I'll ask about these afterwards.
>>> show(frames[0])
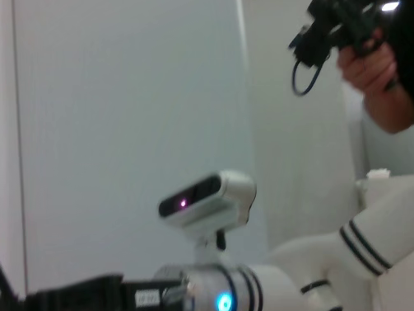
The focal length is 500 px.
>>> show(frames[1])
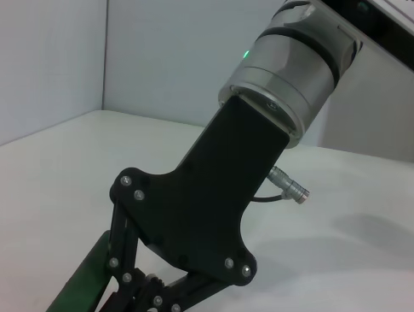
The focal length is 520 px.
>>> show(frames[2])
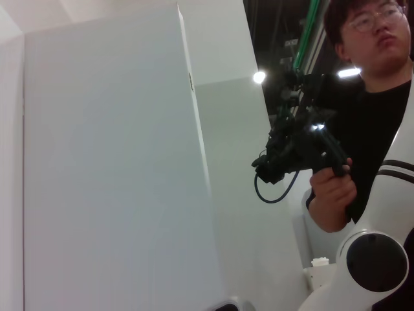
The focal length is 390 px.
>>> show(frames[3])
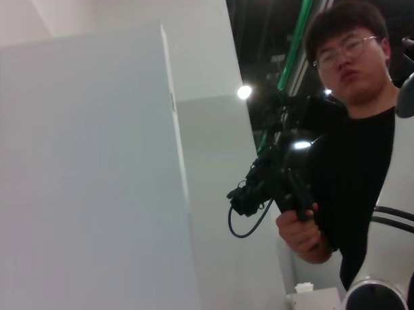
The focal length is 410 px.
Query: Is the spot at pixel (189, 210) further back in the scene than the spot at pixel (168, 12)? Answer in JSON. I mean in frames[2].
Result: {"answer": false}
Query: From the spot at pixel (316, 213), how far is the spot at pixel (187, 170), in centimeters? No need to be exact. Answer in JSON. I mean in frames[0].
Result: {"answer_cm": 114}
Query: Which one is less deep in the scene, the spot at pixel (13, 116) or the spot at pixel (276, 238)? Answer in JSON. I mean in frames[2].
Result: {"answer": "spot at pixel (13, 116)"}
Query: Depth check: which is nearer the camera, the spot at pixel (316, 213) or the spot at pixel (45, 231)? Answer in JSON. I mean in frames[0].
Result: {"answer": "spot at pixel (45, 231)"}
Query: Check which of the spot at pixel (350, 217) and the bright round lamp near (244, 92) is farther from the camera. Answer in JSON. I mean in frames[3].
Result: {"answer": "bright round lamp near (244, 92)"}
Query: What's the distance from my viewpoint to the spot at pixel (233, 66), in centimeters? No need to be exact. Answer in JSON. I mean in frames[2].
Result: {"answer_cm": 212}
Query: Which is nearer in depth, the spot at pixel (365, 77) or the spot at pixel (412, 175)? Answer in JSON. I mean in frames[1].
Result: {"answer": "spot at pixel (412, 175)"}
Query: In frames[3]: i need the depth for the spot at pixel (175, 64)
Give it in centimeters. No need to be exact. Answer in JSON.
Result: {"answer_cm": 220}
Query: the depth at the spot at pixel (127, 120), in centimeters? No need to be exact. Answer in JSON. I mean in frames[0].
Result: {"answer_cm": 80}
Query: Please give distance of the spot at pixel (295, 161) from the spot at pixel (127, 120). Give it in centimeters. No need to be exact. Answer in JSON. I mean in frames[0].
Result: {"answer_cm": 114}
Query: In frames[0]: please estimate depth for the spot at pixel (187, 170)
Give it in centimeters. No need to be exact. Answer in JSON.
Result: {"answer_cm": 79}
